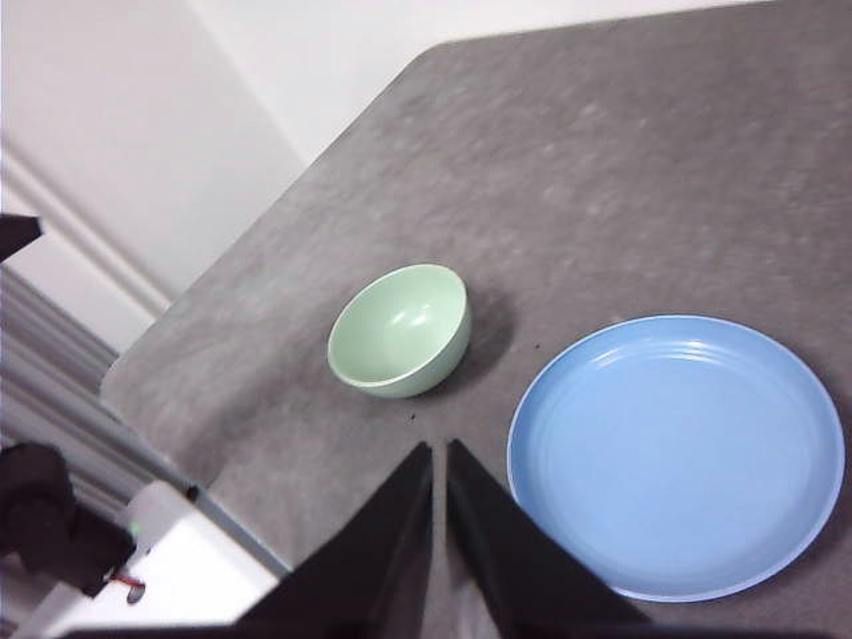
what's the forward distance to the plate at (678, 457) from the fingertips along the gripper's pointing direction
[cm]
22.6 centimeters

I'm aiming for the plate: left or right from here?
Right

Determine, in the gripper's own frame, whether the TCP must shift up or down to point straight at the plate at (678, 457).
Down

